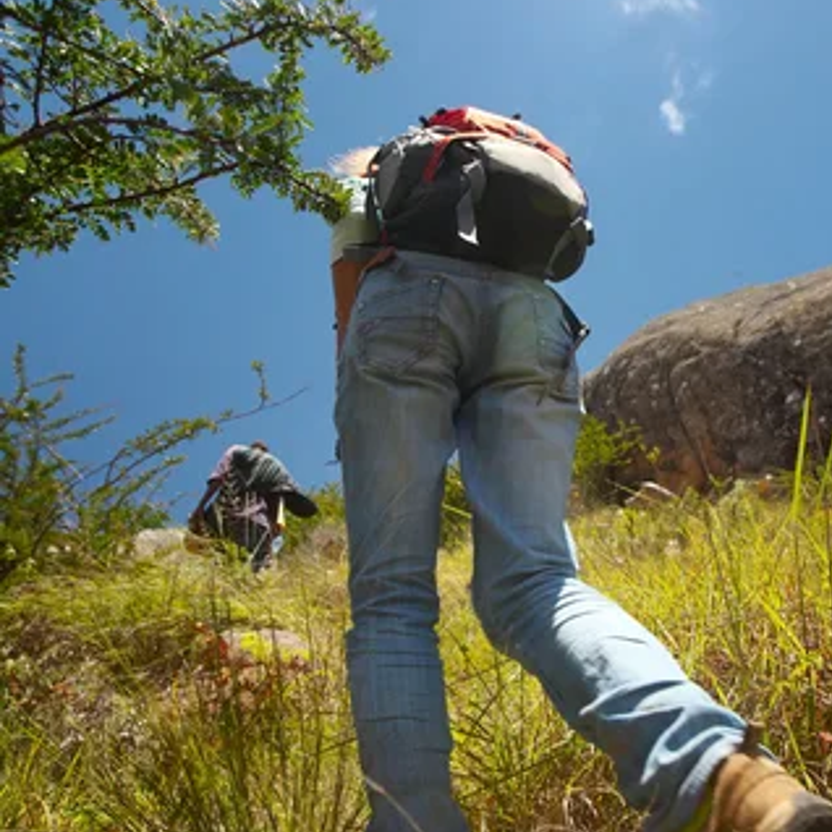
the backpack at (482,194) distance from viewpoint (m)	1.2
